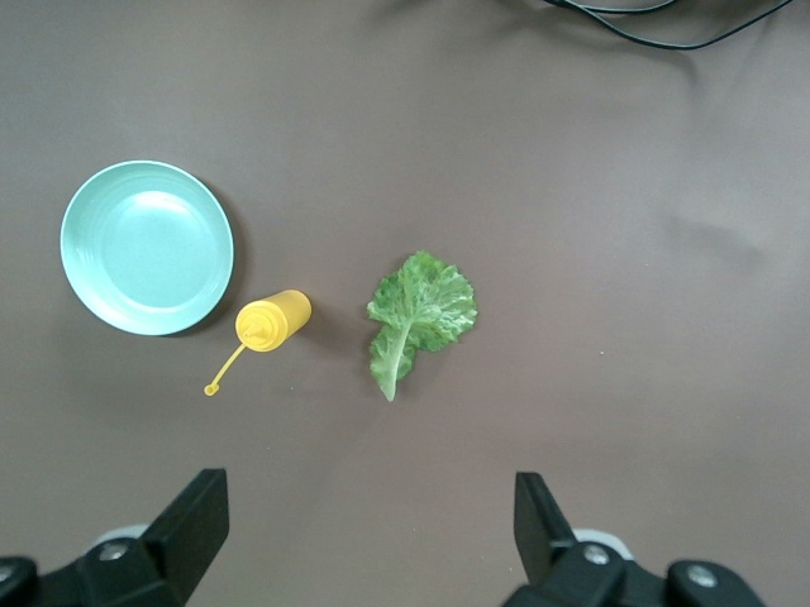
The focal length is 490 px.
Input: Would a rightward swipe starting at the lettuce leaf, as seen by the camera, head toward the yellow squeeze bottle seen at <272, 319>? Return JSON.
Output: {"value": "no"}
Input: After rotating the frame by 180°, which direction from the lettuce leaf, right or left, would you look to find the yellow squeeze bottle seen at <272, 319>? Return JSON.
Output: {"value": "right"}
